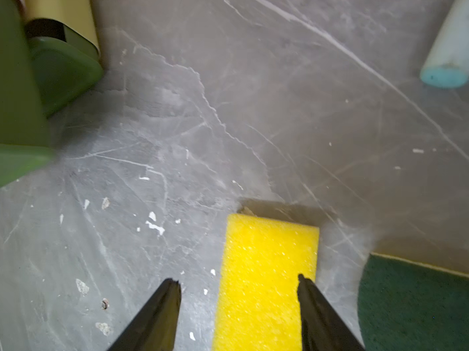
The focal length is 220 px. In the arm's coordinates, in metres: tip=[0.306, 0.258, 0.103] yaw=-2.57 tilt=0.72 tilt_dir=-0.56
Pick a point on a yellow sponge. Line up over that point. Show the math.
Yellow sponge: at (271, 248)
Spot straight below the gripper: (270, 255)
Error right in the picture ≈ 0.000 m
Error up in the picture ≈ 0.004 m
Picture right, in the arm's axes = (cos(yaw), sin(yaw)) = (cos(-2.57), sin(-2.57)) = (-0.841, -0.541)
Picture up, in the arm's axes = (-sin(yaw), cos(yaw)) = (0.541, -0.841)
Move = error right × picture right + error up × picture up = 0.000 × (-0.841, -0.541) + 0.004 × (0.541, -0.841) = (0.002, -0.003) m
Goal = tip + move = (0.306, 0.258) + (0.002, -0.003) = (0.308, 0.255) m
Distance to move = √(0.002² + (-0.003)²) = 0.004 m
Already lined up (within 0.02 m)? 0.004 < 0.02, so yes
